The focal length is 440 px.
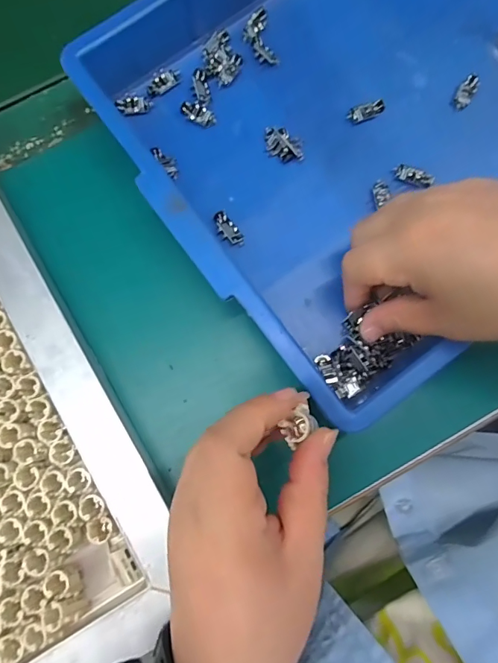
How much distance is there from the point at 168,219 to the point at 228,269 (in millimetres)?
45

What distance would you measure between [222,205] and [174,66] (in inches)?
4.33

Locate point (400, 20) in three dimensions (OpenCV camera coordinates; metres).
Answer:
(0.112, -0.230, 0.324)

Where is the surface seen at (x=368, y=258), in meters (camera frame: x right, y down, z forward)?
(0.062, -0.037, 0.226)

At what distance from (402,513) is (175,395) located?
0.176m

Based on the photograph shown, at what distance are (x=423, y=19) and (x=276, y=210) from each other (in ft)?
0.613

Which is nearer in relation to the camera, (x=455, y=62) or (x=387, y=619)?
(x=387, y=619)

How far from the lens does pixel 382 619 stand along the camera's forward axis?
22.3 cm

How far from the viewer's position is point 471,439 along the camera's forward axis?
16.95 inches

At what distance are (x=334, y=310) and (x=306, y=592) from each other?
0.160 meters

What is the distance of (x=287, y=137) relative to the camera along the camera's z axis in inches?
11.70

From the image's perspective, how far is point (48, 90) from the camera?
1.055 ft

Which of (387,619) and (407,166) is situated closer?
(387,619)

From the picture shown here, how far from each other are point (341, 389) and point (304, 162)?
154 mm

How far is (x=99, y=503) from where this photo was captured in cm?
24.9

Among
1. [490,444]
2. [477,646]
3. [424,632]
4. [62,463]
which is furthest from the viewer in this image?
[490,444]

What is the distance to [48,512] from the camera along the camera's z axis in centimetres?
24.7

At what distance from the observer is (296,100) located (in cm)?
30.5

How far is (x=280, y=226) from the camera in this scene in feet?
0.956

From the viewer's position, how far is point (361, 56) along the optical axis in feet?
1.035

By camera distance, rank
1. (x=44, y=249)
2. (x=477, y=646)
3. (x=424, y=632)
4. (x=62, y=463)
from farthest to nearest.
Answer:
(x=44, y=249), (x=62, y=463), (x=424, y=632), (x=477, y=646)

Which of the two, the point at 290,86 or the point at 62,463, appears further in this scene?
the point at 290,86

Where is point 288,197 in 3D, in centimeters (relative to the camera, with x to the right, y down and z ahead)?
(2.6, -9.0, 29.5)
